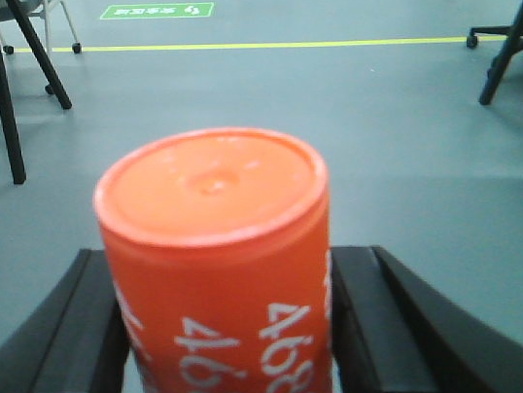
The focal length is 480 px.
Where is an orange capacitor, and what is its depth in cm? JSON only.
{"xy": [216, 253], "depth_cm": 7.3}
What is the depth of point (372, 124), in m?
1.939
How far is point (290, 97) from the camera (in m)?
2.168
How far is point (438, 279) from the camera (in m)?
1.298
